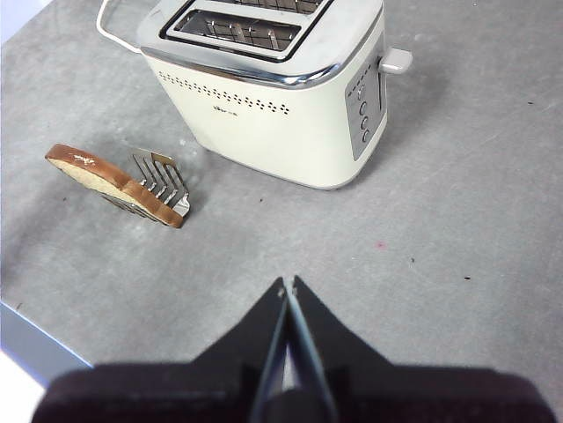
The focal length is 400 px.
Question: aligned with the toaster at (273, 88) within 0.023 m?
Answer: No.

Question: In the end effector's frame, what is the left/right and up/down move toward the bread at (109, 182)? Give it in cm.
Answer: Left 17.1 cm; down 4.1 cm.

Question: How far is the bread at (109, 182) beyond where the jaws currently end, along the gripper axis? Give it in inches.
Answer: 10.2 in.

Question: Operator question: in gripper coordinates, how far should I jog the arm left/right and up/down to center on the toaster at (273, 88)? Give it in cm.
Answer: Left 1.4 cm; up 4.6 cm.

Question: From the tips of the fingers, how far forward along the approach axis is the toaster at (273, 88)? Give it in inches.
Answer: 9.9 in.

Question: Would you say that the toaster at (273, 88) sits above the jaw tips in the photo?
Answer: Yes.

